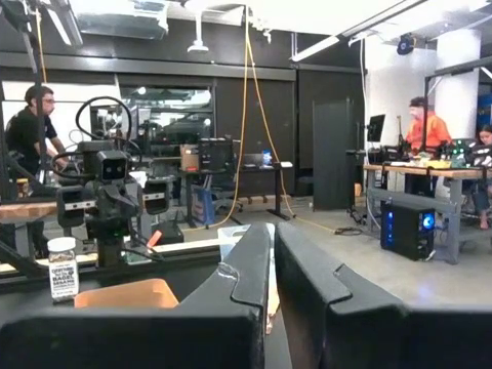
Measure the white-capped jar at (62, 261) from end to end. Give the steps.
Physical span: about 11.2 cm
Edges: (61, 237), (65, 299)
Span in the image = sqrt((65 - 61)^2 + (299 - 237)^2) = 62 px
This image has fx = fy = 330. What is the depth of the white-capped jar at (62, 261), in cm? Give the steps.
Depth = focal length * physical span / span in the image = 330 * 11.2 / 62 = 59.6 cm
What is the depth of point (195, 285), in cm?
66.1
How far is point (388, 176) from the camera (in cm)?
396.0
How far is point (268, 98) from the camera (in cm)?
506.5
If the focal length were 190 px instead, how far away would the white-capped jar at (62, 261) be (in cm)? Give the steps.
Depth = focal length * physical span / span in the image = 190 * 11.2 / 62 = 34.3 cm
